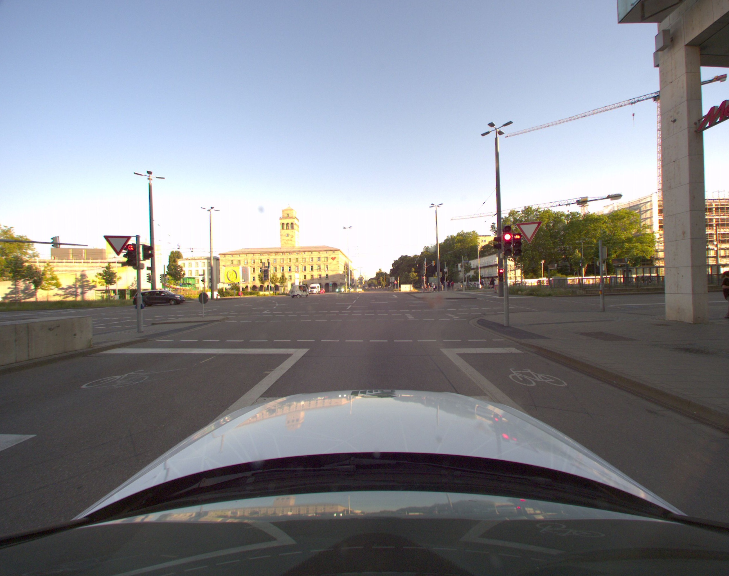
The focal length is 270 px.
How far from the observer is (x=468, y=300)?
2137 centimetres

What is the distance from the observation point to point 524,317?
11929 mm

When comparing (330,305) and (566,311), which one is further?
(330,305)

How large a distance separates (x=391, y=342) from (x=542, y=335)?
4.40 m

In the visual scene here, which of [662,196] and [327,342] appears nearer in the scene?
[327,342]

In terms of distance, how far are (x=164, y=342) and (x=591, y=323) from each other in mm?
13980

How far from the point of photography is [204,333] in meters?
9.11

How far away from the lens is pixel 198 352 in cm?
652

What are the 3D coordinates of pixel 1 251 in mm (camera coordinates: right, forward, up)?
(-94556, 70029, 8894)

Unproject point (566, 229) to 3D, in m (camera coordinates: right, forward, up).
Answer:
(51.32, 71.11, 14.54)

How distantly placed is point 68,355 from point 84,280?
78.0 m

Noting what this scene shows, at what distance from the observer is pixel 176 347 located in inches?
278

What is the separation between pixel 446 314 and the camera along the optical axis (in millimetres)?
14051

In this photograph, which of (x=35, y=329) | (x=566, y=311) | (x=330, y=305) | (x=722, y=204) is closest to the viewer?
(x=35, y=329)

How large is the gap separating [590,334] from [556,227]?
3347 inches

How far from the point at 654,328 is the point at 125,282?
80.8 metres

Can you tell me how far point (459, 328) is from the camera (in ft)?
32.1

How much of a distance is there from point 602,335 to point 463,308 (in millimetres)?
8602

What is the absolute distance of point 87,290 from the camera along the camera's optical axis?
60.0 metres

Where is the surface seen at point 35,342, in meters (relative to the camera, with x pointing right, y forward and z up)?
(-6.87, 5.61, -1.15)

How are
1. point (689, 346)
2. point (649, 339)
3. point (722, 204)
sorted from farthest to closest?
1. point (722, 204)
2. point (649, 339)
3. point (689, 346)

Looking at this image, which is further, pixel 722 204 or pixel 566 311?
pixel 722 204

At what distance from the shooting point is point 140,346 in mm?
7272
